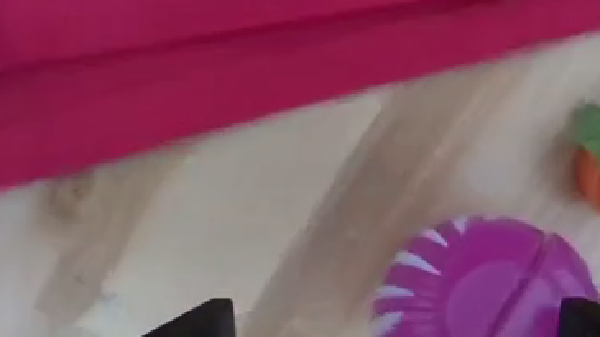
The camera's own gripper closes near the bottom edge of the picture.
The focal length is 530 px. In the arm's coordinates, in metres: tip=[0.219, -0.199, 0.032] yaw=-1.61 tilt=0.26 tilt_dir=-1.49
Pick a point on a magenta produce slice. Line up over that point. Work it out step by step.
Magenta produce slice: at (480, 327)
Where the gripper would land: (382, 300)
Offset right in the picture ≈ 0.018 m
Offset up in the picture ≈ -0.004 m
Picture right, in the arm's axes = (cos(yaw), sin(yaw)) = (cos(-1.61), sin(-1.61)) = (-0.039, -0.999)
Picture up, in the arm's axes = (-sin(yaw), cos(yaw)) = (0.999, -0.039)
Move = offset right × picture right + offset up × picture up = 0.018 × (-0.039, -0.999) + (-0.004) × (0.999, -0.039) = (-0.005, -0.018) m
New position = tip + move = (0.219, -0.199) + (-0.005, -0.018) = (0.214, -0.217) m
Length of the move = √((-0.005)² + (-0.018)²) = 0.019 m
Lined up before moving (within 0.02 m)? 0.019 < 0.02, so yes
